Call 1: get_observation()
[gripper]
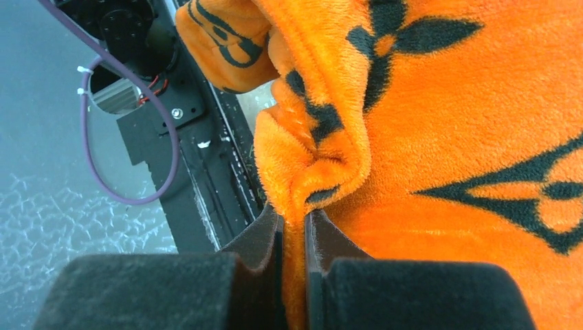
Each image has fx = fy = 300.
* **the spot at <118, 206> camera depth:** 14.4 inches.
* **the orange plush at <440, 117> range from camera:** 5.5 inches.
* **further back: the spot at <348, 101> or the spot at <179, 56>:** The spot at <179, 56>.
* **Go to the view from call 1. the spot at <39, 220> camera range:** 15.0 inches.
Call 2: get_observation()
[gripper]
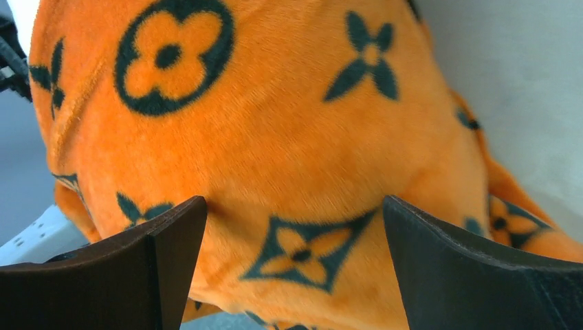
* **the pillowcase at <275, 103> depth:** 5.5 inches.
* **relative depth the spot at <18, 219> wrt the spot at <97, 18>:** 19.1 inches.
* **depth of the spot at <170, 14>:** 5.6 inches.
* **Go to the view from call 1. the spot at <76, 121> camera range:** 15.2 inches.
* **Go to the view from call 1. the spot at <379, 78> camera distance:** 5.5 inches.
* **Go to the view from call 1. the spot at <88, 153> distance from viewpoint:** 14.9 inches.
